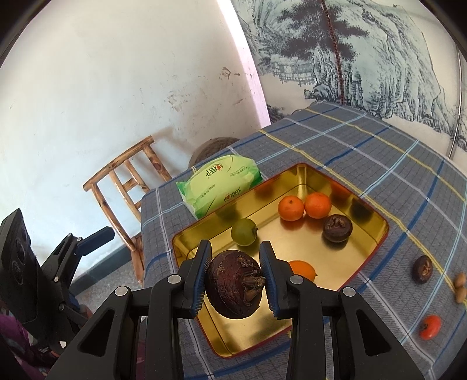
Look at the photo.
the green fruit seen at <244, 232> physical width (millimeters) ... 36
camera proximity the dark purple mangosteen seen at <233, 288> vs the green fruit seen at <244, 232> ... dark purple mangosteen
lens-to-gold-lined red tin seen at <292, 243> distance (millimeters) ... 235
